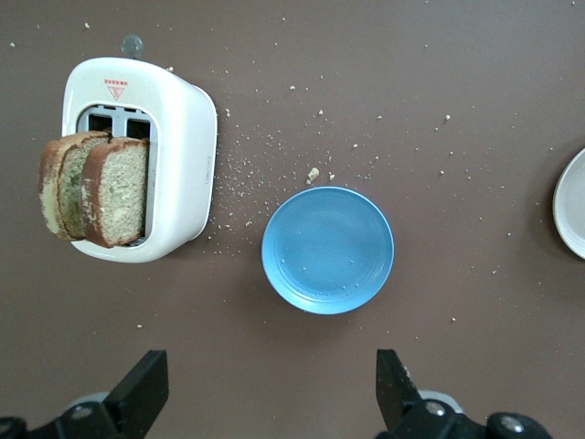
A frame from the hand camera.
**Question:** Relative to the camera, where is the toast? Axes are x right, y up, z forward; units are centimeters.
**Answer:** -17.8, 3.1, 31.3

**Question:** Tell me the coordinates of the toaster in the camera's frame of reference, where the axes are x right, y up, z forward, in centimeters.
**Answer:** -13.0, 6.5, 39.0

